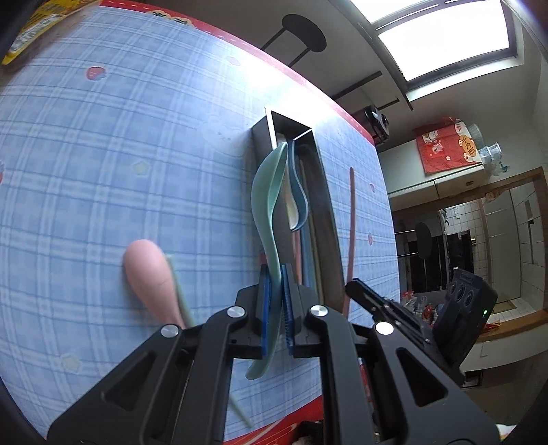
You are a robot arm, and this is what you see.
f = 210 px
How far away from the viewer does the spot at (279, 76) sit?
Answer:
Roughly 35.5 centimetres
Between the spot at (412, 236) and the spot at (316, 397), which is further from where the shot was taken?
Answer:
The spot at (412, 236)
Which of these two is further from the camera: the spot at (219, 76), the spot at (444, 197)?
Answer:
The spot at (444, 197)
